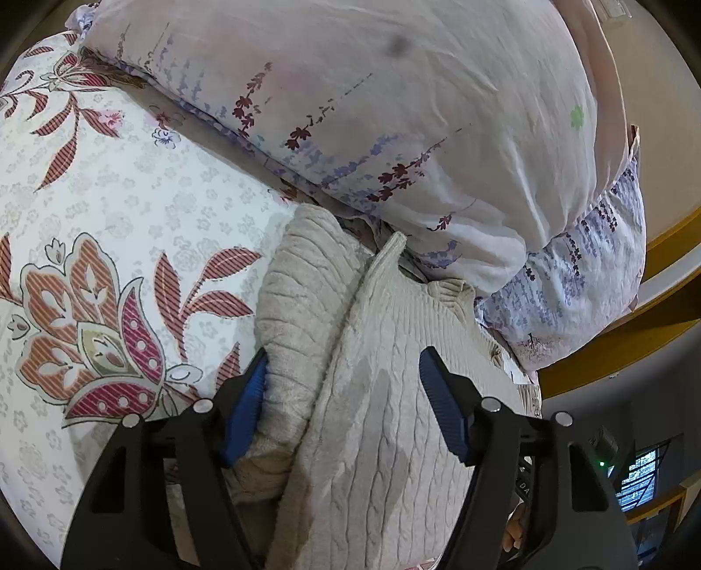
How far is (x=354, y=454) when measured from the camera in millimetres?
108

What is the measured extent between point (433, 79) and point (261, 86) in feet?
0.29

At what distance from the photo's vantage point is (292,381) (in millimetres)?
103

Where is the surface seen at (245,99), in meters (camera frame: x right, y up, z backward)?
(-0.056, 0.103, -0.114)

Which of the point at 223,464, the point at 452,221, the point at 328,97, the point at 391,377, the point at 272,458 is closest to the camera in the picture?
the point at 223,464

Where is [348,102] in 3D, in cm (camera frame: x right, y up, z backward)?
(0.0, 9.6, -11.6)

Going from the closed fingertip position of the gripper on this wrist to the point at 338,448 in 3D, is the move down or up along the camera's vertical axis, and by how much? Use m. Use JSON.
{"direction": "down", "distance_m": 0.034}

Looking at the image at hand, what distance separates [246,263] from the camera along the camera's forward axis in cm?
13.1

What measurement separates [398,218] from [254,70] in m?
0.14

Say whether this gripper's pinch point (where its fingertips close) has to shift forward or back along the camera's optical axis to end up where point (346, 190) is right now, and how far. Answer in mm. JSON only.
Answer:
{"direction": "forward", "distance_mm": 43}

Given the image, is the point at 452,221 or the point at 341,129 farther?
the point at 452,221

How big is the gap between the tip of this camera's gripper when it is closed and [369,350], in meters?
0.01

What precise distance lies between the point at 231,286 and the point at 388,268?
97mm

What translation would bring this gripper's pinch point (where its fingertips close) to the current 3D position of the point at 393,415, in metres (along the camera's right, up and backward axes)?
(0.025, -0.033, -0.003)

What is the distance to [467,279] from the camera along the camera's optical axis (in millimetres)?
236

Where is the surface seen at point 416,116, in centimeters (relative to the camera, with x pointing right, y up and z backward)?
(3.6, 9.2, -12.1)

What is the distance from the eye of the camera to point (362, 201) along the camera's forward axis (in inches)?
7.12

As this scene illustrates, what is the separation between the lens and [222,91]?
108 millimetres

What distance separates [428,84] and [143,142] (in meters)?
0.16

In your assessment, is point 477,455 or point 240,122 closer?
point 477,455

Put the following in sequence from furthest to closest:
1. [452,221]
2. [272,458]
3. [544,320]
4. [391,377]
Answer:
[544,320]
[452,221]
[391,377]
[272,458]

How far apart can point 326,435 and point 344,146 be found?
0.15m

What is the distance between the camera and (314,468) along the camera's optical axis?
0.290 ft

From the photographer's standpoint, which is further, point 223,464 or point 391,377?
point 391,377

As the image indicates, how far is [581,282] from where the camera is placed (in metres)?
0.30

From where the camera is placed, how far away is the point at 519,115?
113mm

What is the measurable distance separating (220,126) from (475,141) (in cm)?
16.1
